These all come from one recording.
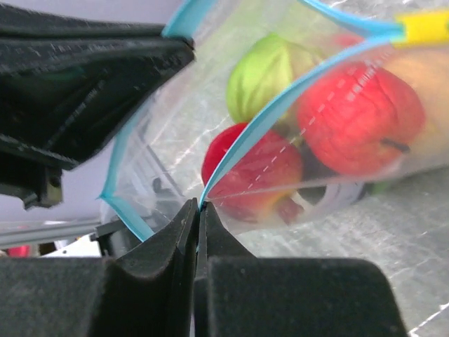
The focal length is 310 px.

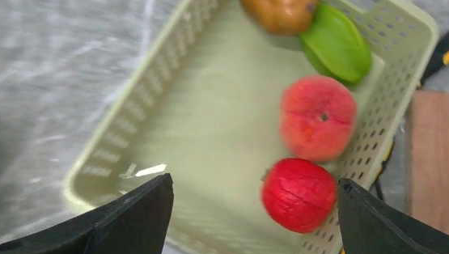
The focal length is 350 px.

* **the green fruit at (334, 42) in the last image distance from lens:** 33.3 cm
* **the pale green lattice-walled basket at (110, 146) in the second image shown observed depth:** 30.2 cm
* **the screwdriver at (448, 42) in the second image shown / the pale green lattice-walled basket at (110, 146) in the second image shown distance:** 36.6 cm
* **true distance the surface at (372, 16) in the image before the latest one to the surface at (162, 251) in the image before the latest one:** 32.7 cm
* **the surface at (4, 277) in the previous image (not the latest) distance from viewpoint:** 3.1 cm
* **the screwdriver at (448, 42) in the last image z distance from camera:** 36.8 cm
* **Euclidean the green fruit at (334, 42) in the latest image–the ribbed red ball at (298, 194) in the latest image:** 15.2 cm
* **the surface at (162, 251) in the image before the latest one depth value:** 8.2 cm
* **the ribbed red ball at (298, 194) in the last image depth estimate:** 29.0 cm
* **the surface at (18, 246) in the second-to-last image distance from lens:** 63.0 cm
